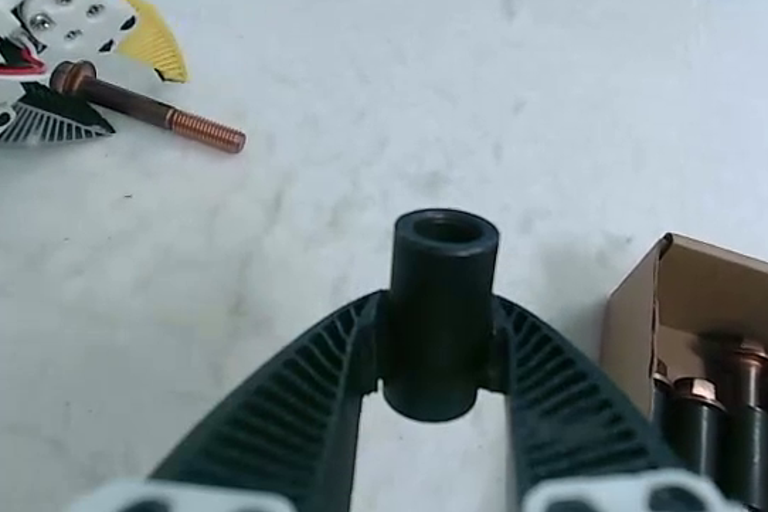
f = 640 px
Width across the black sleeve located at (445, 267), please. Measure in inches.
I'd estimate 0.9 in.
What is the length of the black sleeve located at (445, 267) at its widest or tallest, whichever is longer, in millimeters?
It's about 44 mm long.
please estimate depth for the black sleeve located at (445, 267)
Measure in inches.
4.7 in.
